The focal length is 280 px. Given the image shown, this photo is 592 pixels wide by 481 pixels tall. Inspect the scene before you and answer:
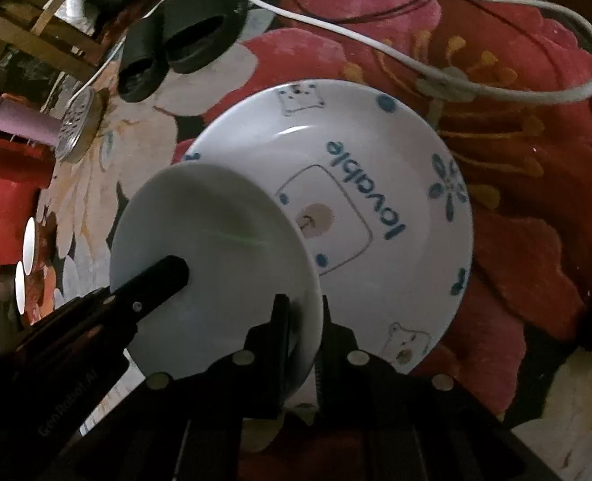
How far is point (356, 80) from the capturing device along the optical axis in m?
0.19

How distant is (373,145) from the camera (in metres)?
0.15

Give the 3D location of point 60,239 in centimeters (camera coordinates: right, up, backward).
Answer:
(-41.6, 0.1, -35.3)

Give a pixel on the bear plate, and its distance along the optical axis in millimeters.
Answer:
(381,223), 148 millimeters

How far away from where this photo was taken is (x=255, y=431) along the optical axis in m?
0.18

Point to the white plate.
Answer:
(212,245)

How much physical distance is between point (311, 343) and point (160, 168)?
252 millimetres

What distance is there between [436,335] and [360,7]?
291mm

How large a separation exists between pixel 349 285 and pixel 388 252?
0.093 ft

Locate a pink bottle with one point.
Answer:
[19, 124]

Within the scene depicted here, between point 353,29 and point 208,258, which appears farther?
point 353,29

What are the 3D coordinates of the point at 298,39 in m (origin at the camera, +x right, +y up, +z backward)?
(0.003, 0.196, -0.216)

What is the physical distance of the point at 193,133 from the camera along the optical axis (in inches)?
9.70

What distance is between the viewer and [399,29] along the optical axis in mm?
182

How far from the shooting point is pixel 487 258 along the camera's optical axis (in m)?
0.15

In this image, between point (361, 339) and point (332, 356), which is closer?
point (332, 356)

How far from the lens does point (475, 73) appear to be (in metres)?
0.16

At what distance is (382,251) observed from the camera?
0.15 metres

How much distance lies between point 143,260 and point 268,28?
26.6cm

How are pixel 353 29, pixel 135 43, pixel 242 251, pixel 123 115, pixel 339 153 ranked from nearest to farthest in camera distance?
pixel 242 251 < pixel 339 153 < pixel 353 29 < pixel 135 43 < pixel 123 115
